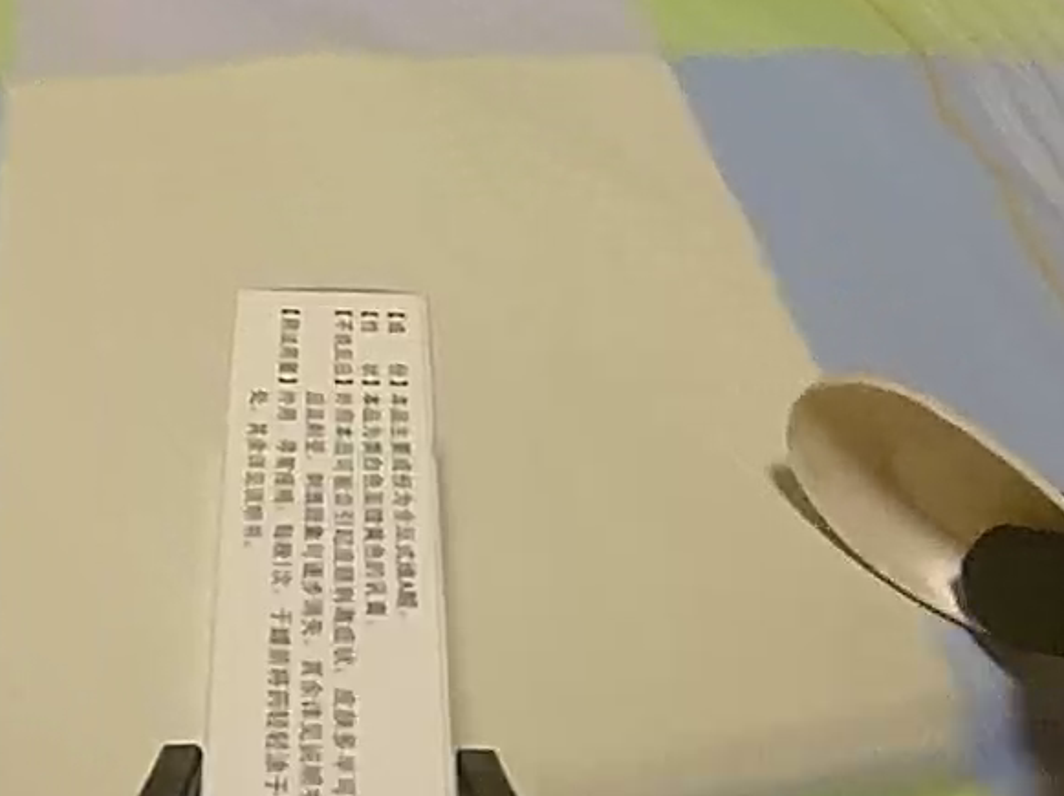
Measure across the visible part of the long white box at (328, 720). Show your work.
Real size ≈ 2.5 cm
Edges: (206, 715), (451, 726)
Size in pixels = √((451 - 206)² + (726 - 715)²) = 245 px
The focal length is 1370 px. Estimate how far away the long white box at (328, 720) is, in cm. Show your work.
Depth = focal length × real size / size in pixels = 1370 × 2.5 / 245 = 14.0 cm
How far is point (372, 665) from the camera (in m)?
0.14
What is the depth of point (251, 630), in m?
0.14
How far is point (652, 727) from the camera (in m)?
0.20
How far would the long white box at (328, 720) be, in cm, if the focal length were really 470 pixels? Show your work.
Depth = focal length × real size / size in pixels = 470 × 2.5 / 245 = 4.8 cm
